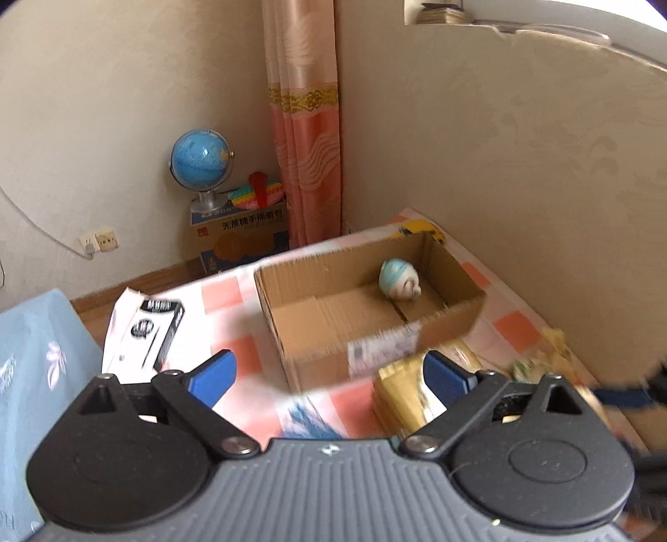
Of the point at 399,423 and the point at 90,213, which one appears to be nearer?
the point at 399,423

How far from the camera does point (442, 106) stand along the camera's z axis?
0.423 m

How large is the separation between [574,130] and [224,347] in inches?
19.08

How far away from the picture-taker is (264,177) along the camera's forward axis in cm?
112.4

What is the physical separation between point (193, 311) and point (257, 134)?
2.944 feet

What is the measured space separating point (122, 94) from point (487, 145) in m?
1.105

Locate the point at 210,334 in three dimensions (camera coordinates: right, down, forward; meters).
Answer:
(-0.150, 0.067, 0.366)

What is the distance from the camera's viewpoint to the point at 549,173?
0.292 meters

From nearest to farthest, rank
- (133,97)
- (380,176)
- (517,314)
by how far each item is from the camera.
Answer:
(517,314) < (380,176) < (133,97)

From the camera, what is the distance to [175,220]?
1118 mm

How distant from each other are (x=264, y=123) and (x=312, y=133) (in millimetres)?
425

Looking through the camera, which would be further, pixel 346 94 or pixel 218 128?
pixel 218 128

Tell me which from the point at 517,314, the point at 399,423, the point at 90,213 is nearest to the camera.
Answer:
the point at 399,423

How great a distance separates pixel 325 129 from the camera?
2.478ft

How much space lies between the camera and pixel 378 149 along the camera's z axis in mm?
652

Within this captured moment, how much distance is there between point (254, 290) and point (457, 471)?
1.284 feet

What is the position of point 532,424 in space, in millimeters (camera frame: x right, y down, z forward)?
(50, 36, 59)

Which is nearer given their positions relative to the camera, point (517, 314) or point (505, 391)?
point (505, 391)

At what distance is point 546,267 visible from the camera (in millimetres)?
337

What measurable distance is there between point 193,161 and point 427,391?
0.915 meters

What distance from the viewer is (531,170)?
1.039 feet

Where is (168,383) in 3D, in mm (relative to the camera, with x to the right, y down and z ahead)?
(-52, 33, 85)

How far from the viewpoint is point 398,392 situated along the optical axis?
0.236 meters
